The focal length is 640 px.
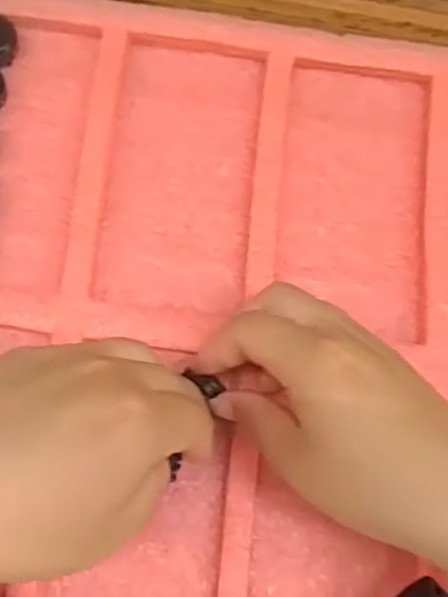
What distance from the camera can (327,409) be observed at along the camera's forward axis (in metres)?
0.26

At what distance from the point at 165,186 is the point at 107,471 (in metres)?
0.19

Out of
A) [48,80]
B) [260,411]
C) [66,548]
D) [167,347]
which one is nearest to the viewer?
[66,548]

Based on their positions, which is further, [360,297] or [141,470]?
[360,297]

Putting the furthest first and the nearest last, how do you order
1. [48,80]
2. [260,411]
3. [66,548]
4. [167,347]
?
[48,80]
[167,347]
[260,411]
[66,548]

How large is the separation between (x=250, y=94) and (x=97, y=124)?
0.09 metres

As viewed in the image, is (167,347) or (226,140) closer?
(167,347)

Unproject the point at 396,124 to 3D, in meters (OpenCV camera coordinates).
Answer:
(0.097, -0.101, 0.390)

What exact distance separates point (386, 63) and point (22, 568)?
1.087ft

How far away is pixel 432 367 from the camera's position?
1.152 ft

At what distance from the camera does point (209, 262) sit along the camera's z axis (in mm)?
355

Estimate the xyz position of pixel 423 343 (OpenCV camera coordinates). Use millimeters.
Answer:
(102, 24, 358)

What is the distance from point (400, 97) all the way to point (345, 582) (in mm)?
267

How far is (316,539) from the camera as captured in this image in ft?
1.09

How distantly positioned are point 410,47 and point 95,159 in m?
0.20

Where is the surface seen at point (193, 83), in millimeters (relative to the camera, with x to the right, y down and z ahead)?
(-19, -125, 373)

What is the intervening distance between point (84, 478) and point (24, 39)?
0.27 meters

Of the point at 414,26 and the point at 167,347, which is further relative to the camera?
the point at 414,26

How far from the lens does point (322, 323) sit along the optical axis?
0.29 m

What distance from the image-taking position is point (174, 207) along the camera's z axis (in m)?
0.35

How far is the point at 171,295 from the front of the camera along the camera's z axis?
0.35 m

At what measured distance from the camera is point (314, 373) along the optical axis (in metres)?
0.26

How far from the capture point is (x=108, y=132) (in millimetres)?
345
